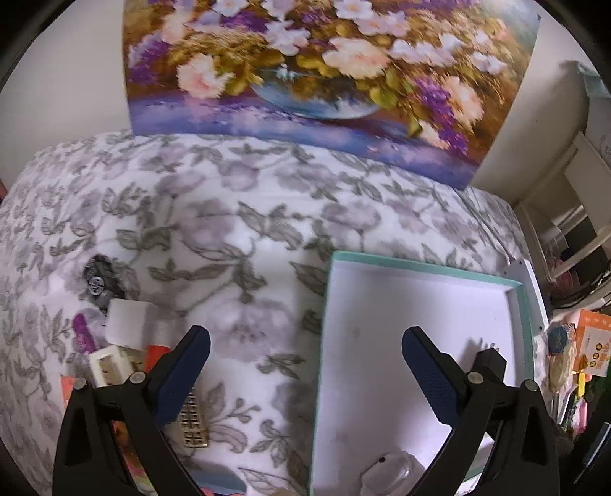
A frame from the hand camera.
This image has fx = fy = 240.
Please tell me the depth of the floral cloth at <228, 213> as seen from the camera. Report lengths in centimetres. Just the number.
23.6
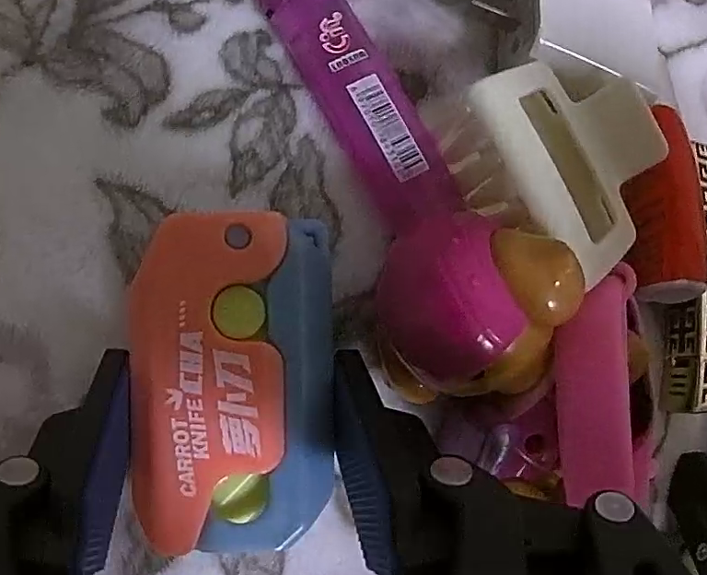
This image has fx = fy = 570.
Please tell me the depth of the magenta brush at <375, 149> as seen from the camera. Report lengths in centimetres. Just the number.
12.9
